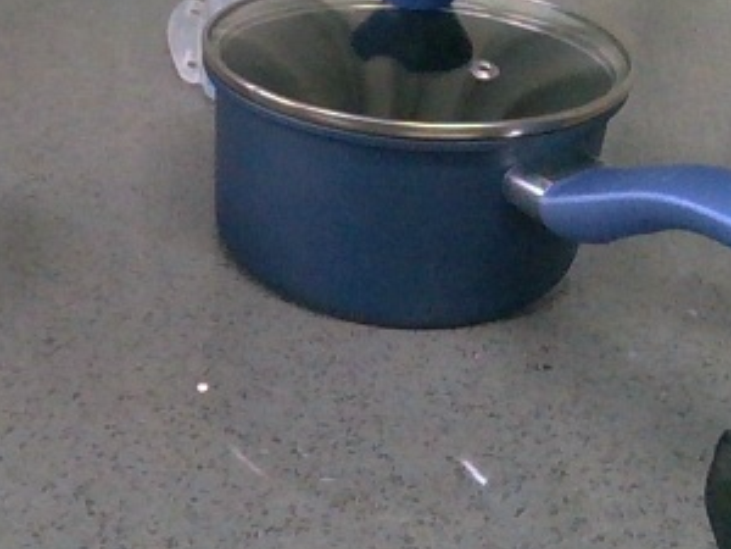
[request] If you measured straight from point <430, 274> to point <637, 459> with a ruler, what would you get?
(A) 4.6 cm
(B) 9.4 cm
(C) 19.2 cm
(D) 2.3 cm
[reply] B
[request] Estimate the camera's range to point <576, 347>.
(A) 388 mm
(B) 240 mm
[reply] A
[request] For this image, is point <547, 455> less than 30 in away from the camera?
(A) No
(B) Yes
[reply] B
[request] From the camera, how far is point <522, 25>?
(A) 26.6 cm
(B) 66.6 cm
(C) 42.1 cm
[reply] C
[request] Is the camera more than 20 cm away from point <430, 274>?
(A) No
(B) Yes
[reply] B
